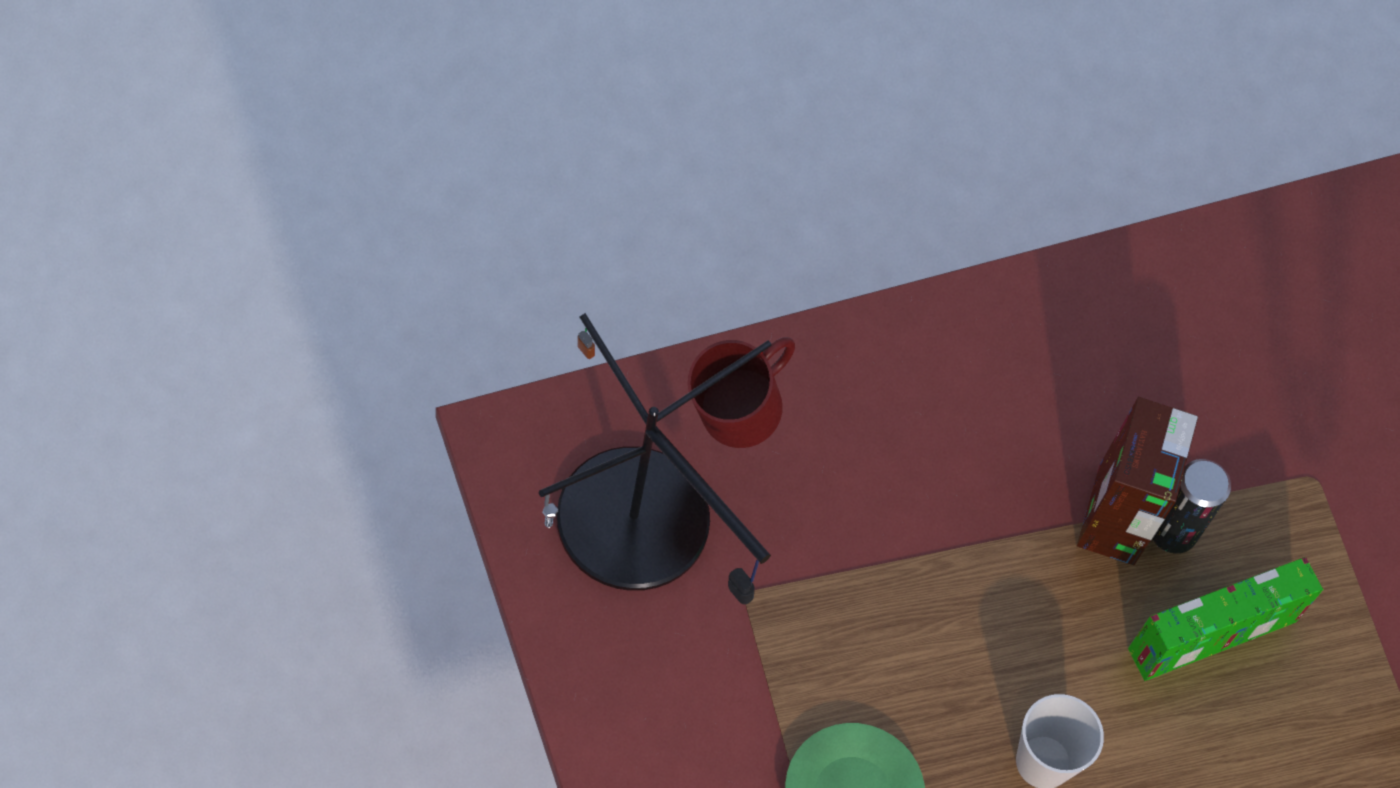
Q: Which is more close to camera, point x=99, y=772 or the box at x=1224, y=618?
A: When point x=99, y=772 and the box at x=1224, y=618 are compared by distance to the camera, the closer is the box at x=1224, y=618.
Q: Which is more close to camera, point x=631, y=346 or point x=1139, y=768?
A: When point x=631, y=346 and point x=1139, y=768 are compared by distance to the camera, the closer is point x=1139, y=768.
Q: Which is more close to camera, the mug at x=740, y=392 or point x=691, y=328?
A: When the mug at x=740, y=392 and point x=691, y=328 are compared by distance to the camera, the closer is the mug at x=740, y=392.
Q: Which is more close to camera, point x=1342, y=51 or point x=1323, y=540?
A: When point x=1342, y=51 and point x=1323, y=540 are compared by distance to the camera, the closer is point x=1323, y=540.
